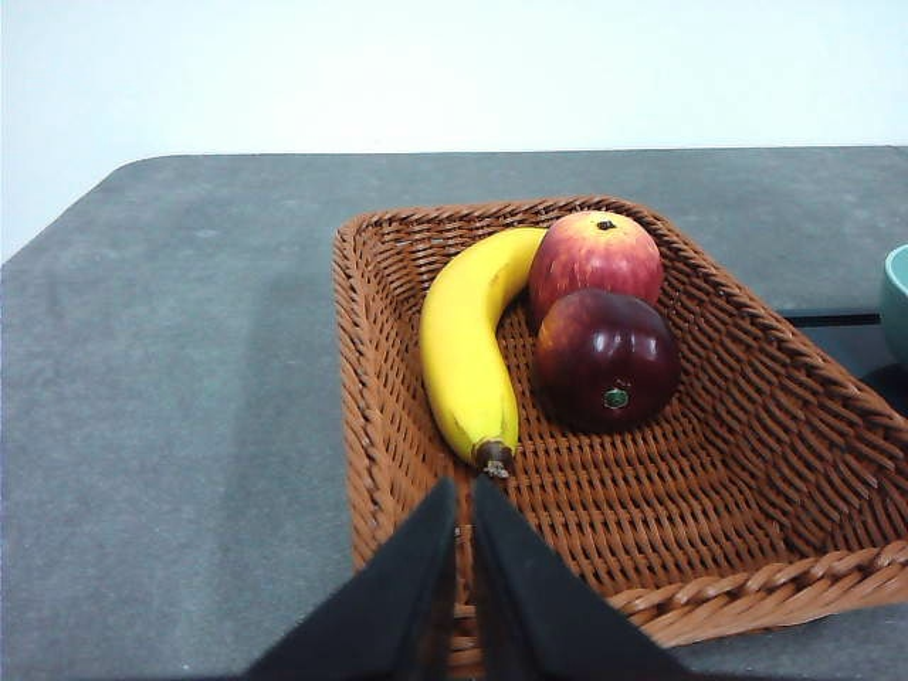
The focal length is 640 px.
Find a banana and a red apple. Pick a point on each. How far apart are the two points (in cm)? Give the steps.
Banana: pixel (467, 342), depth ≈ 29.2 cm
Red apple: pixel (596, 256), depth ≈ 31.8 cm
Gap across the image ≈ 7.7 cm
Depth gap = 31.8 - 29.2 = 2.6 cm
Straight-line distance = √(gap across the image² + depth gap²) = √(7.7² + 2.6²) = 8.1 cm
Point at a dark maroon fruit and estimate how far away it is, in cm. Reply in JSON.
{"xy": [609, 359], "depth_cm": 27.0}
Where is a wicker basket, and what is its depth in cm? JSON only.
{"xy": [795, 427], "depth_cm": 25.8}
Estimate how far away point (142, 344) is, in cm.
37.3
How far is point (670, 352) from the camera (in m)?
0.28
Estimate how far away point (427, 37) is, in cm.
62.1
